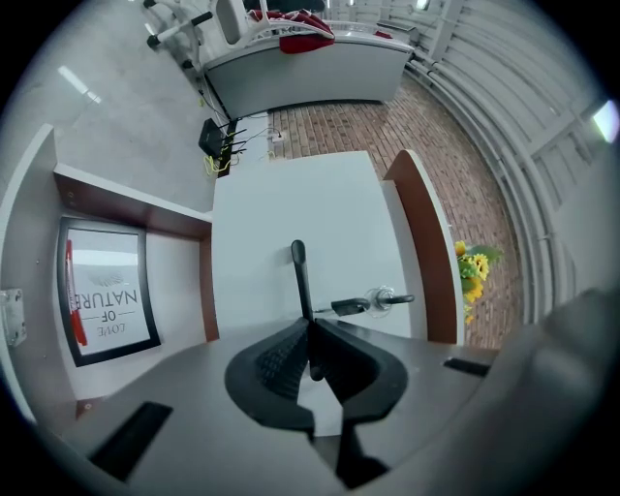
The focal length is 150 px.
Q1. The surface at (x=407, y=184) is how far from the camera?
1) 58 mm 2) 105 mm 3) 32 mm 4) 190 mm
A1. 4) 190 mm

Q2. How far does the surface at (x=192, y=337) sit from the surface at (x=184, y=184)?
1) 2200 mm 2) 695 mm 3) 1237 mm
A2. 2) 695 mm

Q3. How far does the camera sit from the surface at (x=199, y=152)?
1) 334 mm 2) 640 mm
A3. 2) 640 mm

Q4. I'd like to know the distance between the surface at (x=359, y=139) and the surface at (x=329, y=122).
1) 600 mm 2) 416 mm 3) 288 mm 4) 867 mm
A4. 3) 288 mm

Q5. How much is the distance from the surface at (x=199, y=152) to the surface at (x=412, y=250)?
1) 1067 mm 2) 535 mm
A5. 1) 1067 mm

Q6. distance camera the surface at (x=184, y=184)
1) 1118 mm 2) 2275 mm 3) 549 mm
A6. 3) 549 mm

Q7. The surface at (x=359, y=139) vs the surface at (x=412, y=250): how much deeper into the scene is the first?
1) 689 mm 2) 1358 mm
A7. 1) 689 mm

